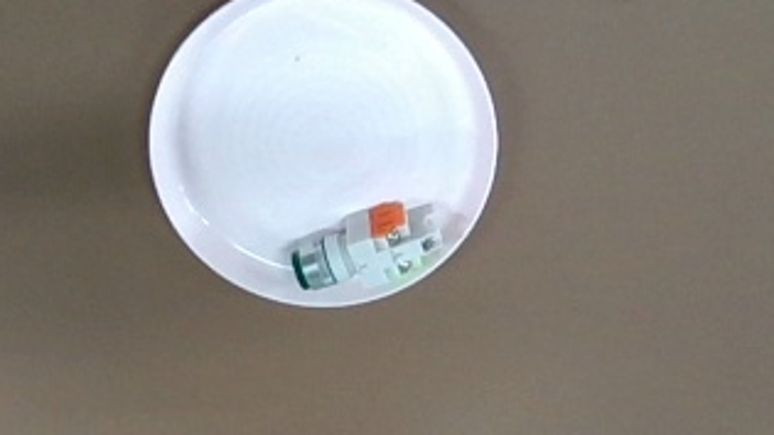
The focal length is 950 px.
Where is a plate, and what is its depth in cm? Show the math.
Pixel: (323, 97)
Endpoints: (151, 141), (495, 141)
Apparent span = 495 - 151 = 344 px
Real span: about 18.4 cm
Depth = focal length * real span / apparent span = 950 * 18.4 / 344 = 50.8 cm
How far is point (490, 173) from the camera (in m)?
0.516
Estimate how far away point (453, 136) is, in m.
0.514
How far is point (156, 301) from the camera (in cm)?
57.4
